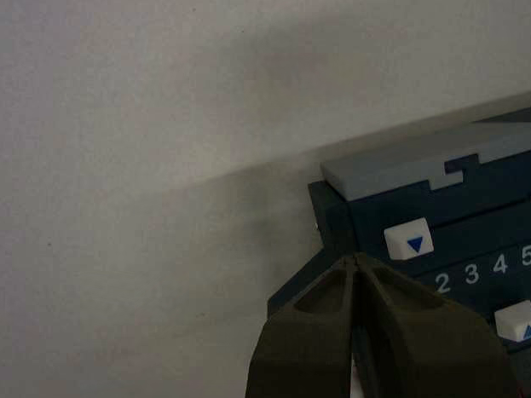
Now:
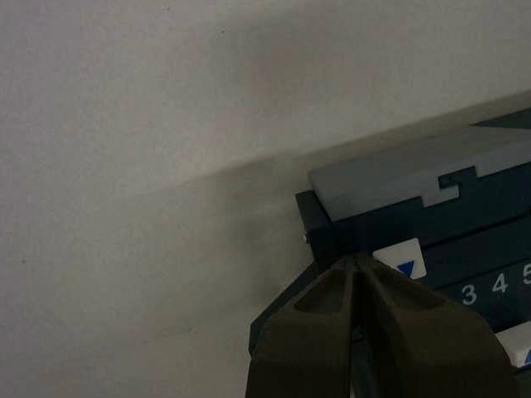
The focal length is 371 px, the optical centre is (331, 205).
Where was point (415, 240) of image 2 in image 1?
[422, 220]
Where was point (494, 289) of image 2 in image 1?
[495, 269]
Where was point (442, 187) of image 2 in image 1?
[448, 172]
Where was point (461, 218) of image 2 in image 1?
[465, 201]
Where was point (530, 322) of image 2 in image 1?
[529, 301]
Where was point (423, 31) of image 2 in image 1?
[428, 35]
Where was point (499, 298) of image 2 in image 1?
[499, 278]
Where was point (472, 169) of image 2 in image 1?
[475, 156]
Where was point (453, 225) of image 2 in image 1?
[457, 207]
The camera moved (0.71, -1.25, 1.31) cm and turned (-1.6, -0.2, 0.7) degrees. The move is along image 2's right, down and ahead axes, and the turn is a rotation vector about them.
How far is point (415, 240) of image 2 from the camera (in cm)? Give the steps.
Same point in image 1: (422, 220)
Lens distortion: small
With the camera's turn undone = (422, 220) rotated by (1.6, 0.2, -0.7) degrees = (423, 209)
Parallax in y = 209 - 240 = -31 px
Pixels from centre = 209 - 205 = 4 px
Depth = (focal length * move down - pixels from centre * move ahead) / parallax = (371 * (-1.25) - 4 * 1.31) / (-31) = (-463.75 - 5.24) / (-31) = -468.99 / (-31) = 15.1 cm
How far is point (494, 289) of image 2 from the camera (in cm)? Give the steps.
Same point in image 1: (495, 269)
Lens distortion: small
With the camera's turn undone = (495, 269) rotated by (1.6, 0.2, -0.7) degrees = (497, 256)
Parallax in y = 256 - 289 = -33 px
Pixels from centre = 256 - 205 = 51 px
Depth = (focal length * move down - pixels from centre * move ahead) / parallax = (371 * (-1.25) - 51 * 1.31) / (-33) = (-463.75 - 66.81) / (-33) = -530.56 / (-33) = 16.1 cm
